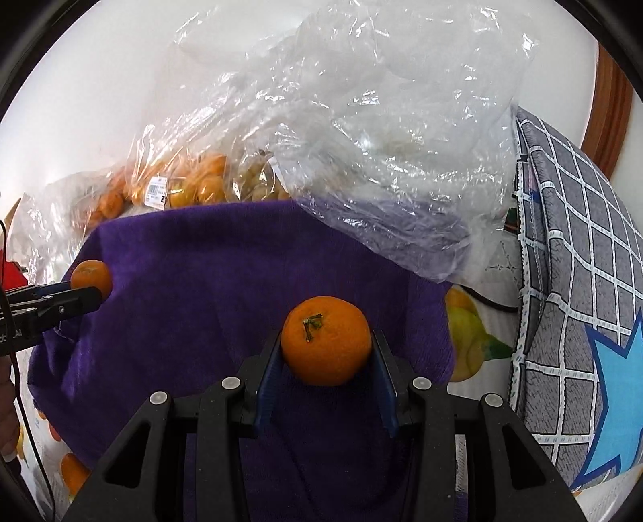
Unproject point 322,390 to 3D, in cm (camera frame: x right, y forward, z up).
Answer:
(-0.2, 11.9, -6.1)

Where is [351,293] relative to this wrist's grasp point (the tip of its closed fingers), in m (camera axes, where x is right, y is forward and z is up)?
(0.014, 0.017, 0.025)

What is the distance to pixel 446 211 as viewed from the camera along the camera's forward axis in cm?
13.3

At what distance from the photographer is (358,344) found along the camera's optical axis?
99 mm

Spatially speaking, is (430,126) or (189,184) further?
(189,184)

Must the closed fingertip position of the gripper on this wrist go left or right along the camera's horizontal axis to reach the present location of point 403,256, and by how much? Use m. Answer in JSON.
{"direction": "right", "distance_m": 0.040}

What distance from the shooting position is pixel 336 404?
11.4 centimetres

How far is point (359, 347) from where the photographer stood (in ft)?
0.325

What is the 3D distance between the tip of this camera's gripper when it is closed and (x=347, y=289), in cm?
3.5

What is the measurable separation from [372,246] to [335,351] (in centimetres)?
6.6

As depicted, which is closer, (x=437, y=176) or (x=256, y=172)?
(x=437, y=176)

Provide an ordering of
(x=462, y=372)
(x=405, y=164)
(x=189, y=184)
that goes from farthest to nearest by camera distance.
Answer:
(x=189, y=184), (x=405, y=164), (x=462, y=372)

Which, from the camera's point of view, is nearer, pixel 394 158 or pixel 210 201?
pixel 394 158

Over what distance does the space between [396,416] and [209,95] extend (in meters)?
0.322

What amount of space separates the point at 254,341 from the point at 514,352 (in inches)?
6.09

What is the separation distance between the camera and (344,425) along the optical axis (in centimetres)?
10.7

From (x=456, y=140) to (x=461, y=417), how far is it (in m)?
0.148

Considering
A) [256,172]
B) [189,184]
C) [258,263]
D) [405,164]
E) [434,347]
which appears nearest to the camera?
[434,347]

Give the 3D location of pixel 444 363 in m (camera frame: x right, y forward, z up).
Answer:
(0.051, 0.094, -0.039)

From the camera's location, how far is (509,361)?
12.0cm

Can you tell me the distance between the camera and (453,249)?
12.1cm

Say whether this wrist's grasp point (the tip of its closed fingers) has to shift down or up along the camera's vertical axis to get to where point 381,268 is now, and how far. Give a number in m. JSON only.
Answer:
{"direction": "up", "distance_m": 0.039}

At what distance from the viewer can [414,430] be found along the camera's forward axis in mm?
63

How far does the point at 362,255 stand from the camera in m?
0.145

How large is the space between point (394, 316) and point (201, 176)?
228mm

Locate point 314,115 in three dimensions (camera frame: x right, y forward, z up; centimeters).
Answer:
(-1.0, 16.7, 12.5)

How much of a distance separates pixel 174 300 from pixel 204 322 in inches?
1.50
